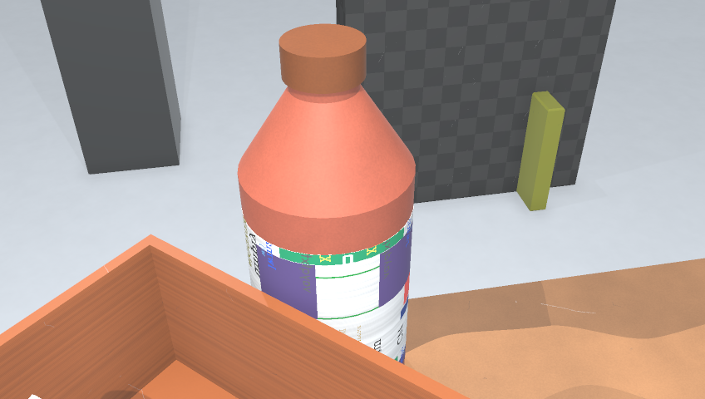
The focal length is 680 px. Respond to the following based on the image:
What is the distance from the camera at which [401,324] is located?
0.950ft

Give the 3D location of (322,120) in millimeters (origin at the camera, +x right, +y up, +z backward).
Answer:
(-10, 27, -232)

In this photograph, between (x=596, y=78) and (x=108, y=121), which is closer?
(x=596, y=78)

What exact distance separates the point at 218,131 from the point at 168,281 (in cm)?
190.4

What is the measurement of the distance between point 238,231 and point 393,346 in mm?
1474

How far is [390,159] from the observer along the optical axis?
24.4 centimetres

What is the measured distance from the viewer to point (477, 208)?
1807mm

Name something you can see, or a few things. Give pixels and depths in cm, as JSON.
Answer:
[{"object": "bottle", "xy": [331, 194], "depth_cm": 23.4}]

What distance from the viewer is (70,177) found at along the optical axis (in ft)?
6.366

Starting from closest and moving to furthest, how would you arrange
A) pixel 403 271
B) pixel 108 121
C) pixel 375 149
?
pixel 375 149 < pixel 403 271 < pixel 108 121

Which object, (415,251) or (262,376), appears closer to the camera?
(262,376)

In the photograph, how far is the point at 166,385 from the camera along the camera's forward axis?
1.040 feet

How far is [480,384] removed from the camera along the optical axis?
1.050 feet

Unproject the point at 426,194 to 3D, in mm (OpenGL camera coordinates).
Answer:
(197, 14, -1811)

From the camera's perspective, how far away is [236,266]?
63.82 inches

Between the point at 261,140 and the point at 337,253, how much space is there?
49 millimetres

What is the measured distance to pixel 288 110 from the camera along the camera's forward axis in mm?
237

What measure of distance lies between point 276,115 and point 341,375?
0.322ft
